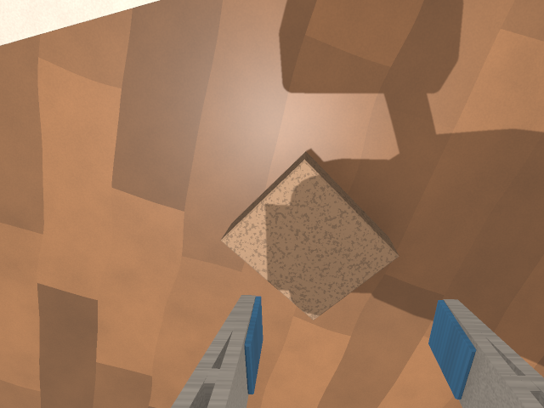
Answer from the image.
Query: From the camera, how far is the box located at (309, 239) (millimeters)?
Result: It's 130 millimeters away.
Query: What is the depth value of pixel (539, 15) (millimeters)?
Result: It's roughly 106 millimeters from the lens.
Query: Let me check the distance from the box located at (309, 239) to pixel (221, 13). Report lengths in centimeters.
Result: About 10.3 centimeters, straight-line.
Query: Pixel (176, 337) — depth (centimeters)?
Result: Roughly 18.9 centimeters from the viewpoint.
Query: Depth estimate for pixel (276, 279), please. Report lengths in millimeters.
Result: Around 139 millimeters.
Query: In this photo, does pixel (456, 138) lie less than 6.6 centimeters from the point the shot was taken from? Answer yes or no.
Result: No.
